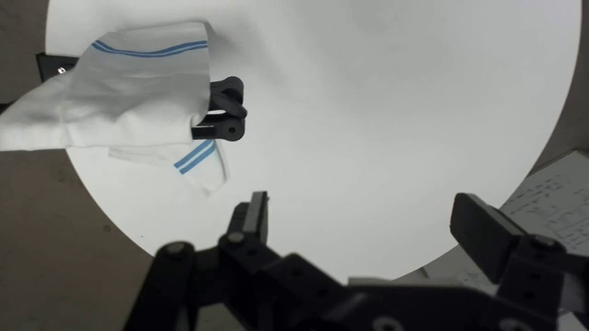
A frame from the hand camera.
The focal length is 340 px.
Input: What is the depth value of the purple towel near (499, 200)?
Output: Purple towel not visible.
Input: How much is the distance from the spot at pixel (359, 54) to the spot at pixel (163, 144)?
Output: 362 millimeters.
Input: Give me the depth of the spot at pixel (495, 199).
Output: 742 millimeters.
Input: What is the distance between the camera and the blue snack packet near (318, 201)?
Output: No blue snack packet in view.
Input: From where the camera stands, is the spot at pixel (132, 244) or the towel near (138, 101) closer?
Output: The towel near (138, 101).
